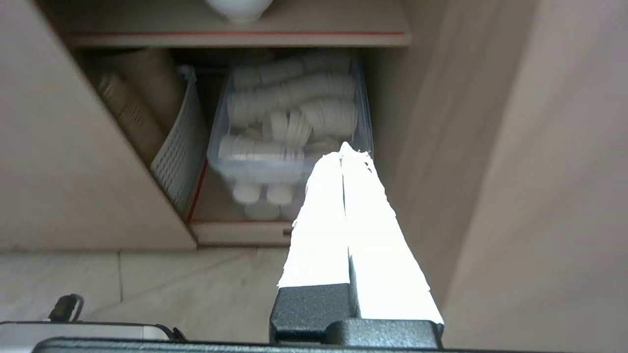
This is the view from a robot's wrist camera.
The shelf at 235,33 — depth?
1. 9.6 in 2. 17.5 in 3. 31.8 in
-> 2.
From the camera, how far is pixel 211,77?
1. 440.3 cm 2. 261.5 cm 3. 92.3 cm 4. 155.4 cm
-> 3.
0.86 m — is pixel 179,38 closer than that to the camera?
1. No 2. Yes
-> 2.
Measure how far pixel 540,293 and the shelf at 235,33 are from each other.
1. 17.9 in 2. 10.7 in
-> 1.
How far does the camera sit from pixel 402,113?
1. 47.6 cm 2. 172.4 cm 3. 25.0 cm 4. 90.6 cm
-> 1.
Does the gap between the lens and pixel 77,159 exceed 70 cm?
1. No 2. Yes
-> 1.
